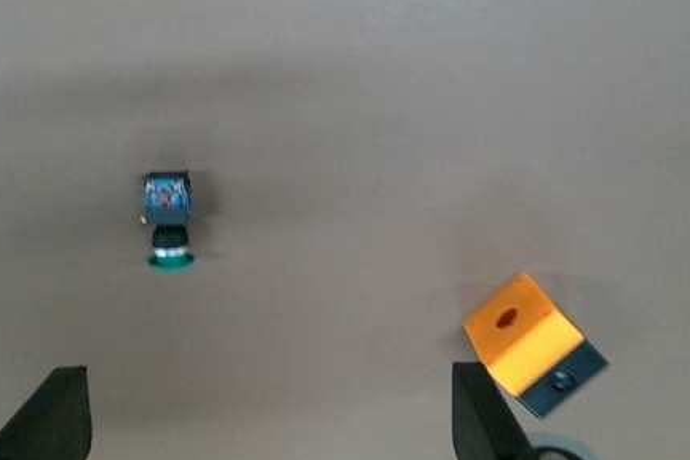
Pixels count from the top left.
Operator: Does the button at 168,218 come after or before the image centre in a left-to-right scan?
Robot: before
Operator: In the camera image, the button at 168,218 is absent from which side of the orange block at 527,342: left or right?
Robot: right
Operator: Pushing the orange block at 527,342 from its right side in the image, would it travel toward the edge or the middle of the photo?
Robot: the middle
Operator: Cropping in from just one edge, from which edge, bottom or top, would the orange block at 527,342 survive longer than the button at 168,218?
Robot: top
